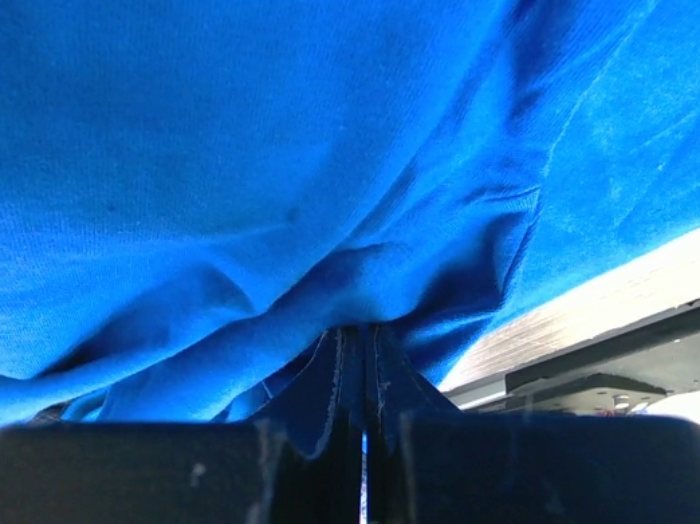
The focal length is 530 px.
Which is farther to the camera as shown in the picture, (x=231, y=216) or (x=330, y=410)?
(x=231, y=216)

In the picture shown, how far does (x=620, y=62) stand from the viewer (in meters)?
0.10

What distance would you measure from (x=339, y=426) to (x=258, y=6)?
61mm

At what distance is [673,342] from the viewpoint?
25.9 centimetres

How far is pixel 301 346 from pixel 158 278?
1.72 inches

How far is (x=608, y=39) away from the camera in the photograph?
8.6cm

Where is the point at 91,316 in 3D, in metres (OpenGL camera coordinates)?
(-0.068, -0.015, -0.142)

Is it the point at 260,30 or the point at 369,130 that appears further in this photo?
the point at 369,130

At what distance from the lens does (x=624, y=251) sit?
0.496ft

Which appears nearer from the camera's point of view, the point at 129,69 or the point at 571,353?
the point at 129,69

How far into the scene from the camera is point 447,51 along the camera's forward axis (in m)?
0.09

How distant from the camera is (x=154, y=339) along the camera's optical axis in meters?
0.15

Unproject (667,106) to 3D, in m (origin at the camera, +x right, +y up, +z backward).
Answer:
(0.066, 0.033, -0.106)

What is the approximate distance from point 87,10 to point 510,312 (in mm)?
161

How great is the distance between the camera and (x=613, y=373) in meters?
0.32

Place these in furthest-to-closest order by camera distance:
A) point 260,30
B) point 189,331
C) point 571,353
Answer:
point 571,353 > point 189,331 > point 260,30

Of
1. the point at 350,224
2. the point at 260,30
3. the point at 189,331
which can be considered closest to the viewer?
the point at 260,30

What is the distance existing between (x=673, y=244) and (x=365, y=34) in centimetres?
13.6

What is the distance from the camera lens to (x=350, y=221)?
120mm

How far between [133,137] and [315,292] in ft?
0.22

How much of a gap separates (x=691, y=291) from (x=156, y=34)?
21.0 centimetres

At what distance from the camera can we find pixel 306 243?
12.6 cm

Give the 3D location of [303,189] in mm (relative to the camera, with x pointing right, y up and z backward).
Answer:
(-10, 15, -112)
